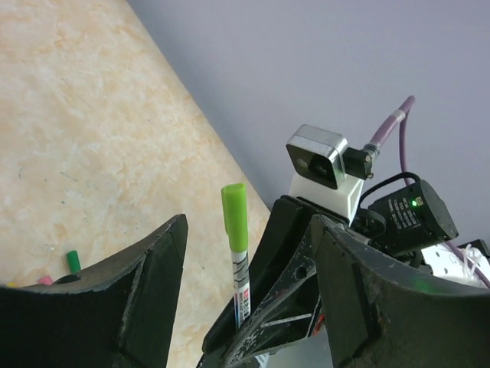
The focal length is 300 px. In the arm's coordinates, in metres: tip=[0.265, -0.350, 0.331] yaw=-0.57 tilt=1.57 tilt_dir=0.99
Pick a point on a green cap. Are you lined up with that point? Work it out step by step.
Green cap: pixel (233, 195)
Spot straight below the gripper: (41, 330)
Offset right in the image ≈ -0.010 m (measured in the arm's xy plane; from this camera angle, the point appears right of the landing spot)
Offset up in the image ≈ 0.012 m
Image right, in the arm's axes = (cos(yaw), sin(yaw)) = (cos(-0.57), sin(-0.57)) = (0.842, -0.540)
Image up, in the arm's axes = (-sin(yaw), cos(yaw)) = (0.540, 0.842)
Move = offset right × image right + offset up × image up = -0.010 × (0.842, -0.540) + 0.012 × (0.540, 0.842) = (-0.002, 0.016) m
New position = tip + move = (0.265, -0.350) + (-0.002, 0.016) = (0.263, -0.334) m
Length of the move = √((-0.002)² + 0.016²) = 0.016 m
Lined up (within 0.02 m)? 0.016 < 0.02, so yes
